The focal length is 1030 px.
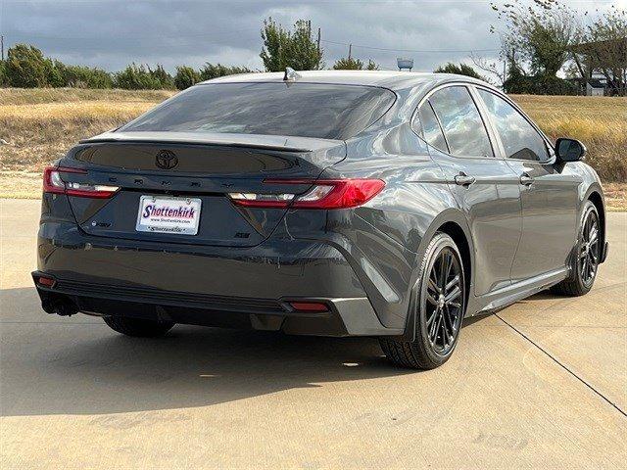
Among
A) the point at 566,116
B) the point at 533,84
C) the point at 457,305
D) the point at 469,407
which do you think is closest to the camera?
the point at 469,407

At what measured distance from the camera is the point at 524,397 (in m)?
4.89

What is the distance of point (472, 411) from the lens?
462 cm

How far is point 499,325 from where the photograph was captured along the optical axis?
6.62 m

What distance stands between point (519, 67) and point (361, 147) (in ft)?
185

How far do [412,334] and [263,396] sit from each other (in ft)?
2.66

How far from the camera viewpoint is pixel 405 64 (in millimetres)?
7543

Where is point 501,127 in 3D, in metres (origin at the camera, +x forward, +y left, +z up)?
(6.54, -1.19, 0.68)

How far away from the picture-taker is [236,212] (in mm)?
4594

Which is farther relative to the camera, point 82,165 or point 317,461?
point 82,165

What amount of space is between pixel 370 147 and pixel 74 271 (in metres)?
1.54

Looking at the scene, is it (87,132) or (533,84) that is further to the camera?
(533,84)

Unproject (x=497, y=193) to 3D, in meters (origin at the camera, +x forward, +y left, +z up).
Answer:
(5.99, -1.07, 0.24)

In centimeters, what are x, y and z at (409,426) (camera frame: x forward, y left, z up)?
(438, -41, -81)

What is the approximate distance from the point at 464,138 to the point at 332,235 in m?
1.72

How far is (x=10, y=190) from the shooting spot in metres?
17.8

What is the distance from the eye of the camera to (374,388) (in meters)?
5.00

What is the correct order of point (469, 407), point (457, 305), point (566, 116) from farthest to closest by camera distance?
point (566, 116) > point (457, 305) > point (469, 407)

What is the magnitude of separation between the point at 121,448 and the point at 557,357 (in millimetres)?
2735

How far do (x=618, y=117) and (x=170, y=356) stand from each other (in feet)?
77.1

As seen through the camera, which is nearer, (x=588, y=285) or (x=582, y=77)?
(x=588, y=285)

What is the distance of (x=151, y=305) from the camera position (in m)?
4.77

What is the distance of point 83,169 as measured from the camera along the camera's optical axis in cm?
495
